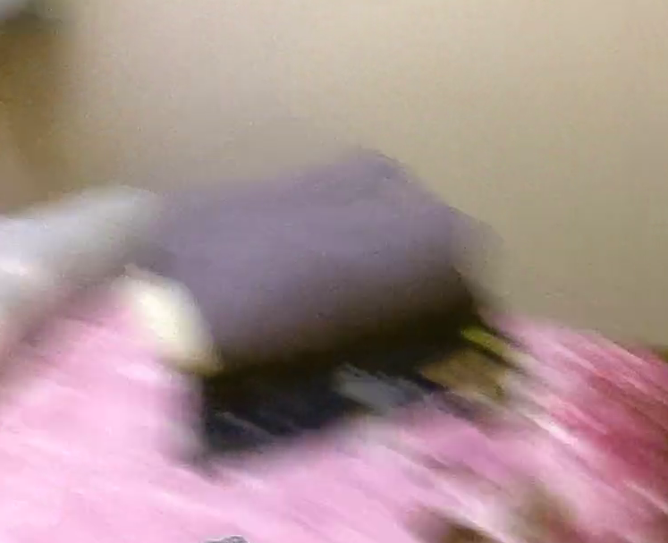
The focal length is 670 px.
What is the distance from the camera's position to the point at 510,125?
4.885 ft

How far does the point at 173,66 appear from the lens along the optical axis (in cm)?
181.9

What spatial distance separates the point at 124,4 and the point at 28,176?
2.132 ft

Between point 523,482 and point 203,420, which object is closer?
point 523,482

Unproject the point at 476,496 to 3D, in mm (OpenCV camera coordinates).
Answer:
(109, 164, 476)

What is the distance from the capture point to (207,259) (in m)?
0.58

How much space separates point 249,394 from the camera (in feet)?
1.87

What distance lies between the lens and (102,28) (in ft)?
6.08

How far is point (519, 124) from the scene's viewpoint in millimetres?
1478

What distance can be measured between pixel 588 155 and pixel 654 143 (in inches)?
6.15

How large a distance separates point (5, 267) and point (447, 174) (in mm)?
1041

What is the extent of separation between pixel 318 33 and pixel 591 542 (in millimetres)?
1433

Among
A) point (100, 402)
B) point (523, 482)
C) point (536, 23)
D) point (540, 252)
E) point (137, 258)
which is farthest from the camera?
point (540, 252)

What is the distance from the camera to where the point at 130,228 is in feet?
3.40

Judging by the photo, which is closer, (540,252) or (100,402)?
(100,402)

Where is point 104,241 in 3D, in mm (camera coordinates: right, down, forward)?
(-348, -54, 989)

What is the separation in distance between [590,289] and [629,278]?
10.2 centimetres

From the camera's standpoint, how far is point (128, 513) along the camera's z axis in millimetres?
541

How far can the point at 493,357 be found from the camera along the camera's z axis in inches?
22.96

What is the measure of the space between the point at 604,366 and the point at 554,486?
16.7cm

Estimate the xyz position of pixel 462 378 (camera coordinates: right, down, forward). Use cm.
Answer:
(11.4, 9.1, 57.9)

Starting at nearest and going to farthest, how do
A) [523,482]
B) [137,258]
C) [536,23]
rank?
[523,482] < [137,258] < [536,23]

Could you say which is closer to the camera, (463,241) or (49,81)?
(463,241)
